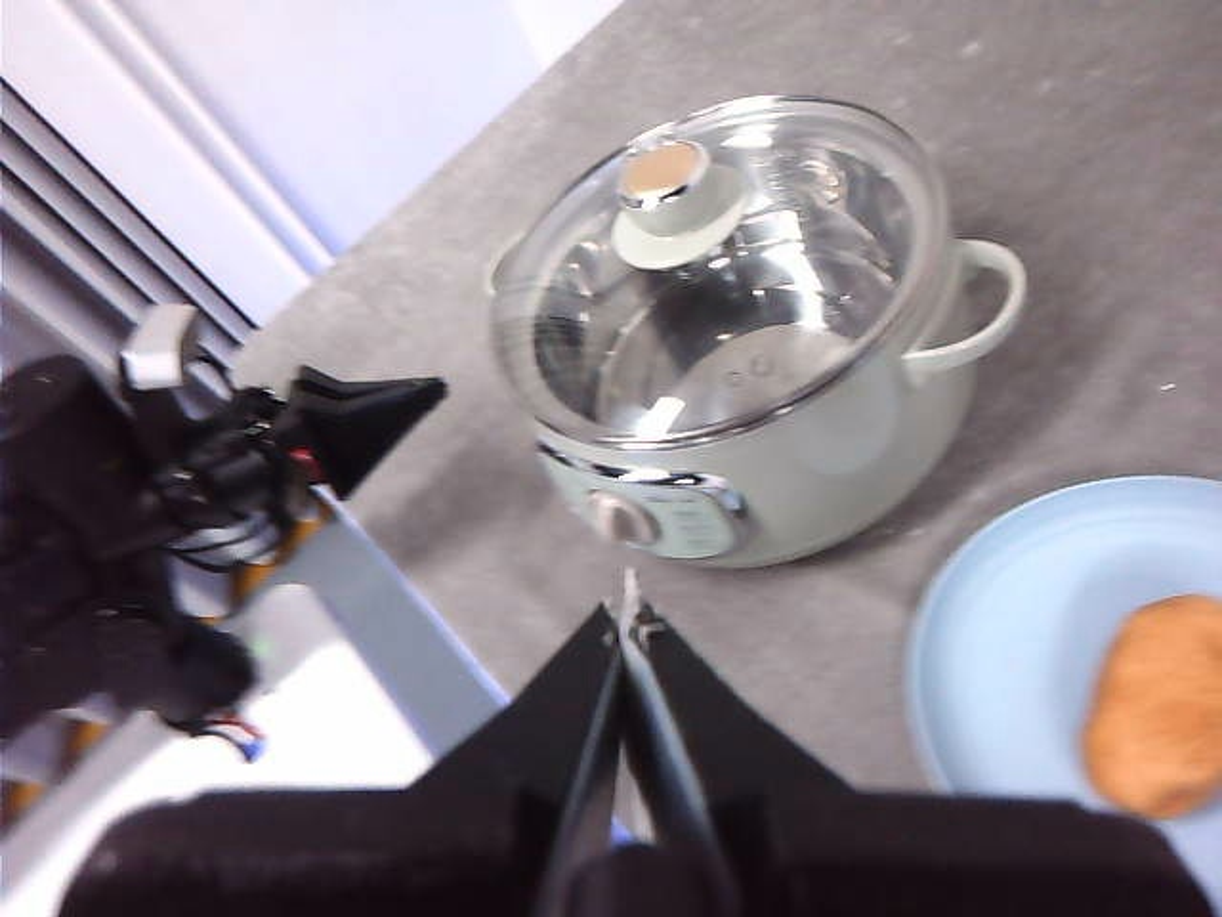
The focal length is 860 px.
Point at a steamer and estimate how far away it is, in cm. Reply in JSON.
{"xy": [764, 365], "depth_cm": 54.1}
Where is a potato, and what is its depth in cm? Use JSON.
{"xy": [1159, 705], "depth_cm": 32.2}
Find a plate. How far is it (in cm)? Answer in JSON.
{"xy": [993, 633], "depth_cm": 41.0}
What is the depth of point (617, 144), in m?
0.784
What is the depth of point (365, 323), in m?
0.775
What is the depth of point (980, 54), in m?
0.663
